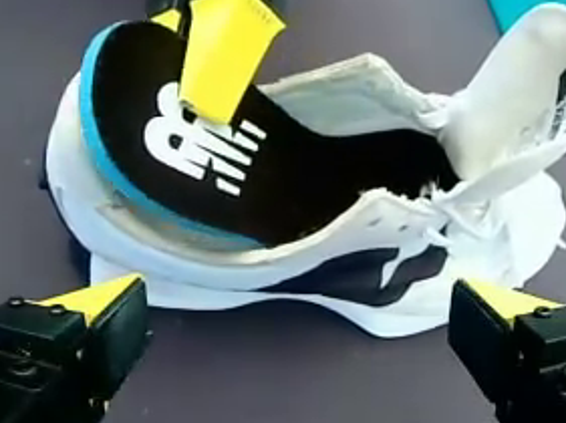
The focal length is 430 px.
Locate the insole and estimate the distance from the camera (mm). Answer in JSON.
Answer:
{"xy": [204, 170], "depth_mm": 120}

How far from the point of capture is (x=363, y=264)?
16.6cm

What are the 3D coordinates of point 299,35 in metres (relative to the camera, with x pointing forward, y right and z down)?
(0.301, 0.012, -0.132)

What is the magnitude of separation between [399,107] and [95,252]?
13.6cm

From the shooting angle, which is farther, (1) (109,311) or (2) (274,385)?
(2) (274,385)

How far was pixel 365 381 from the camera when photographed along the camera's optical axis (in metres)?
0.222

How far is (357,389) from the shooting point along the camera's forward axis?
0.721ft

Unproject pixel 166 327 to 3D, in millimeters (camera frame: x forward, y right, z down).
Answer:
(211, -60, 62)

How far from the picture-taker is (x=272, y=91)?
0.167 meters

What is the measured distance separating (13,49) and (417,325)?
319 millimetres

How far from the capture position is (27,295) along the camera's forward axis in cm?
19.7

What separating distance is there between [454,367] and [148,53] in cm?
23.7

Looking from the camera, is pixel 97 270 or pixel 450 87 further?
pixel 450 87

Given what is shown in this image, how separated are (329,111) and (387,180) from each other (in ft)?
0.123

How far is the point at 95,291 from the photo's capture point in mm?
98

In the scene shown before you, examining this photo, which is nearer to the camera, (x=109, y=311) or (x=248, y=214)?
(x=109, y=311)

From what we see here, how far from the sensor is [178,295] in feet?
0.660

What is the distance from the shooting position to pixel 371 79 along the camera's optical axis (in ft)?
0.510
